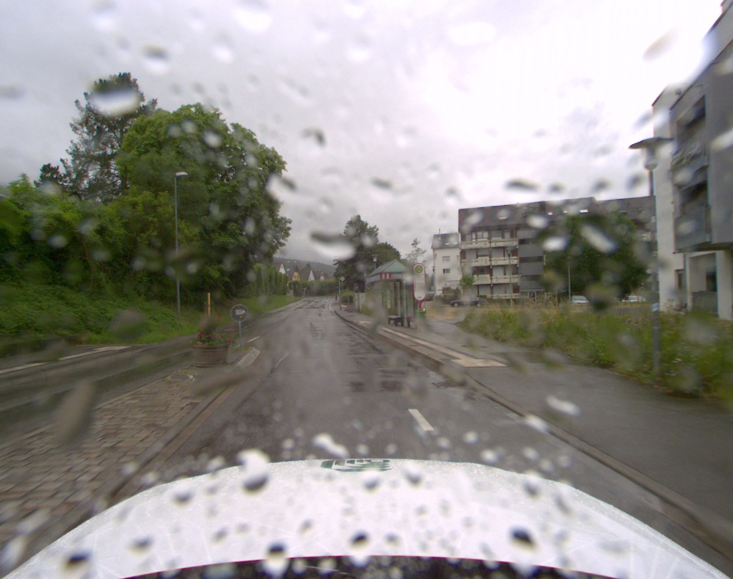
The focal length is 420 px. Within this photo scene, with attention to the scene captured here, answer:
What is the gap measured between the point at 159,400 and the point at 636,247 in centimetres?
5968

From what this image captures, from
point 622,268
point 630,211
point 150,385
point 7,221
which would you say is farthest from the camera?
point 630,211

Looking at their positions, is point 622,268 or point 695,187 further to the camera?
point 622,268

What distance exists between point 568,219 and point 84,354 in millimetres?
57405

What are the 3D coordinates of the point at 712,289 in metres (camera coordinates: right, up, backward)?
(20.44, -0.05, -25.93)

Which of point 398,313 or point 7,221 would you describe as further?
point 398,313

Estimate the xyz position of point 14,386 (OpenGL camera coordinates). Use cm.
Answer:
(-757, -206, -872)

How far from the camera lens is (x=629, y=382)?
291 inches

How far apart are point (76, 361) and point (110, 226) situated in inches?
412

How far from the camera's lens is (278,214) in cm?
3698

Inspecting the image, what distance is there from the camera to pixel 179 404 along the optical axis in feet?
19.9

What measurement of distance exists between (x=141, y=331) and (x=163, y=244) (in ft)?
30.1

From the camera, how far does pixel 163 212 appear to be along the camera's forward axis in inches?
888

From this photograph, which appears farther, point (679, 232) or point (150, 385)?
point (679, 232)

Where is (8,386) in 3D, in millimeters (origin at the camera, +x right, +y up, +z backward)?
(-7543, -2030, -8546)

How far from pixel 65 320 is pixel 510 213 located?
63.4 m

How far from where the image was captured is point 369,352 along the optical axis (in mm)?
11755

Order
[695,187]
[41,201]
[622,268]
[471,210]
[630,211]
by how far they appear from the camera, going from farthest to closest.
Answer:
[471,210] > [630,211] > [622,268] > [695,187] > [41,201]

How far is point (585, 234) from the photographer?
54.5 m

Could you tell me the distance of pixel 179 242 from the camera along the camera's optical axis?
72.3 feet

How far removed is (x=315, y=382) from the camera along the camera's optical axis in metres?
7.72

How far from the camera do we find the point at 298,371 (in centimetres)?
893

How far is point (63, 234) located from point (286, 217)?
24.4 m
